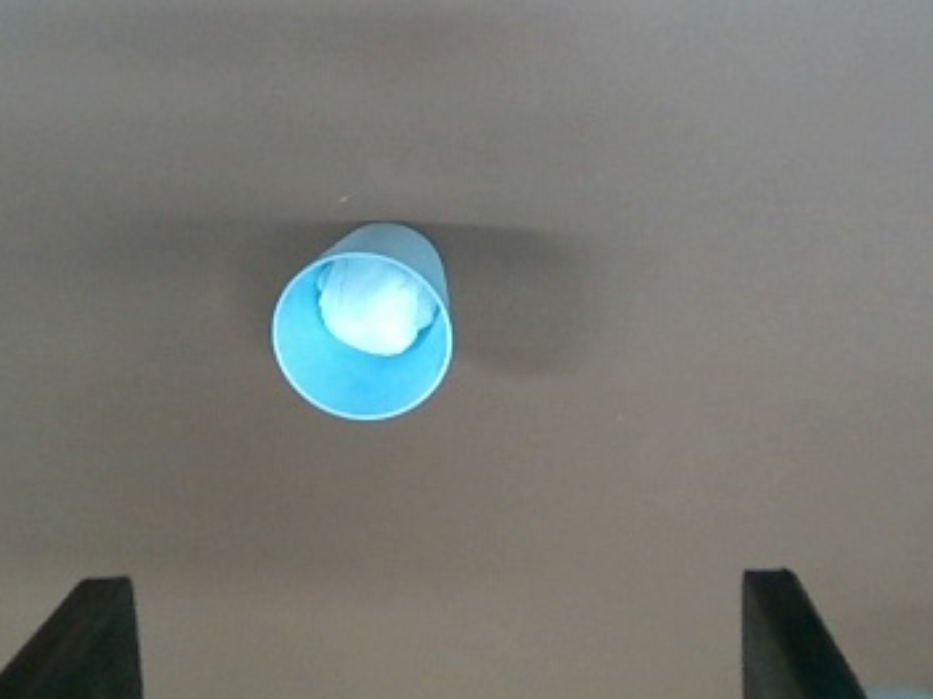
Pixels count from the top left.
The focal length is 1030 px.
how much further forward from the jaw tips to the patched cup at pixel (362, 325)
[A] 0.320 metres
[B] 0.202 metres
[A] 0.320 metres
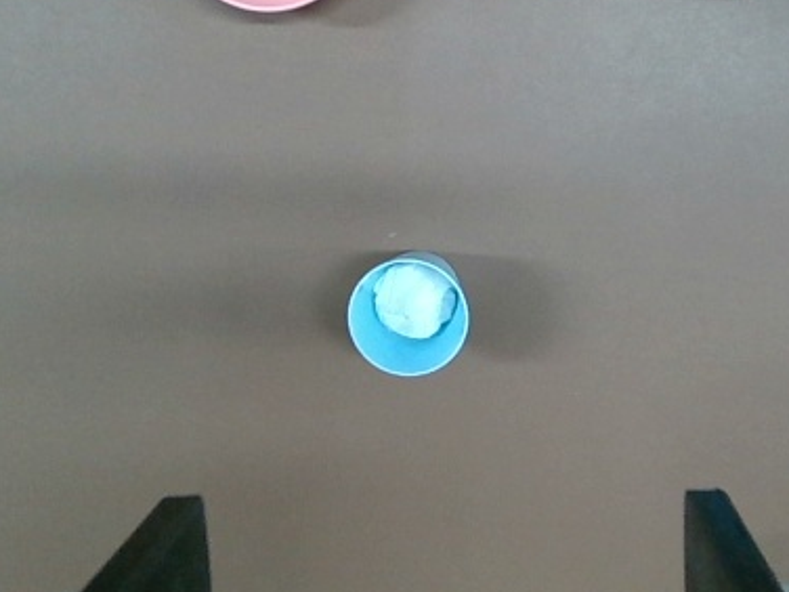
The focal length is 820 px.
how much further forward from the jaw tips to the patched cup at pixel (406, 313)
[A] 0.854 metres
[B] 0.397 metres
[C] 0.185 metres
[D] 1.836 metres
[B] 0.397 metres
